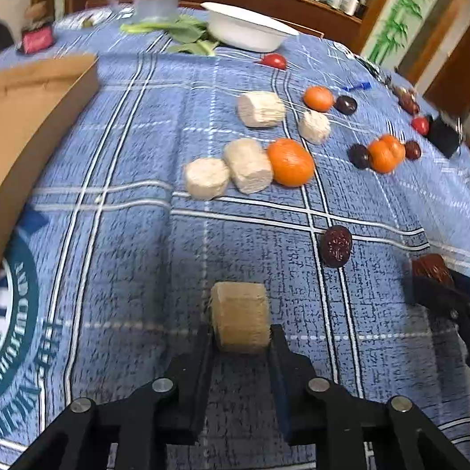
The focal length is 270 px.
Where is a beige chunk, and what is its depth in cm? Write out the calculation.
Position in the image: (240, 306)
Endpoints: (241, 282), (241, 353)
Apparent size = 353 − 282 = 71 px
Actual size ≈ 3.0 cm
Distance from the camera = focal length × actual size ÷ apparent size = 270 × 3.0 ÷ 71 = 11.4 cm
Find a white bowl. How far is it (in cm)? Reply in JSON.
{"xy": [238, 27], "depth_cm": 26.5}
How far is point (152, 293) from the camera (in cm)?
13.1
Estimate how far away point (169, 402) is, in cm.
7.2
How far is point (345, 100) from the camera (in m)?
0.265
